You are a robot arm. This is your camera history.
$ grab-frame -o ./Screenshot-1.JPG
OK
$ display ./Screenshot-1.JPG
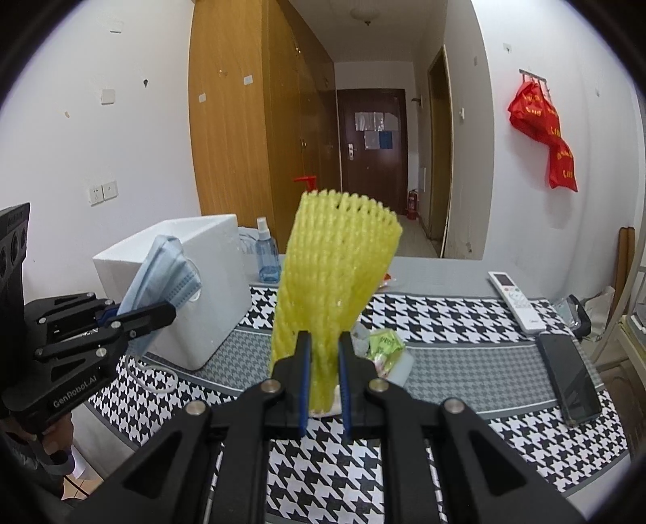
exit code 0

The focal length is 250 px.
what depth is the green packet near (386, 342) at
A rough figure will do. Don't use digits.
Twenty-five centimetres
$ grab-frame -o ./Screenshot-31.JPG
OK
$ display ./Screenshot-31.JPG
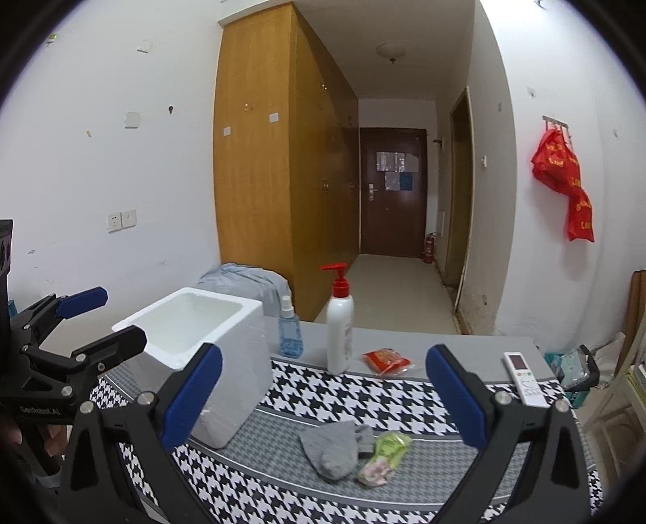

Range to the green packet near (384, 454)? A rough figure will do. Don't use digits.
Twenty-two centimetres
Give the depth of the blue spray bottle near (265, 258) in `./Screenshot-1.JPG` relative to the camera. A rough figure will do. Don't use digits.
Forty-six centimetres
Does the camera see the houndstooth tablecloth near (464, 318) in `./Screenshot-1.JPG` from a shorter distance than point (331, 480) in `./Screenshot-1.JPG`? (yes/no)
No
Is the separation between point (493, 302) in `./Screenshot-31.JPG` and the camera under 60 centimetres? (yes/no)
No
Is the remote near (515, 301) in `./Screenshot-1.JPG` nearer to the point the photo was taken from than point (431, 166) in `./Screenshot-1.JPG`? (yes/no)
Yes
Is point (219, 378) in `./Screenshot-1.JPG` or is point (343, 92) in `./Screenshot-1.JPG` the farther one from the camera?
Point (343, 92) in `./Screenshot-1.JPG`
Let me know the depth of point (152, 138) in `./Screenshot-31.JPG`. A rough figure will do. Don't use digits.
Ninety-four centimetres
